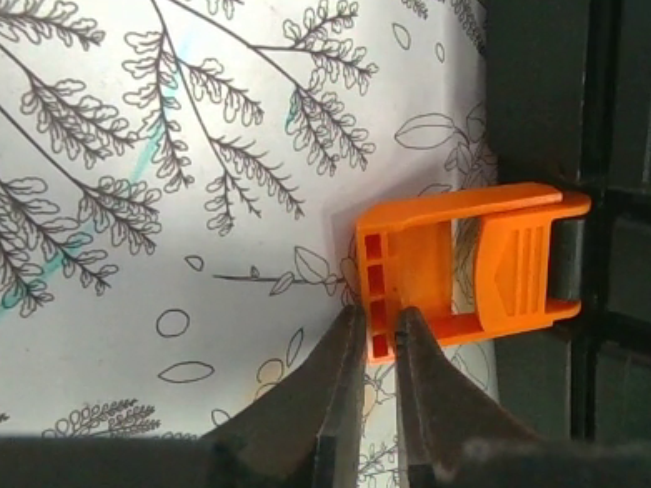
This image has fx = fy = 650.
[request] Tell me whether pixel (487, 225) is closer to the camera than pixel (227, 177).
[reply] No.
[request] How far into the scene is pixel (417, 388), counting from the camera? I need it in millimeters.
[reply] 95 mm.
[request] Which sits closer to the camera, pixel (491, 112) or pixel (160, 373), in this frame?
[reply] Pixel (160, 373).
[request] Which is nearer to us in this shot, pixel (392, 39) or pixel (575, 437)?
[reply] Pixel (392, 39).
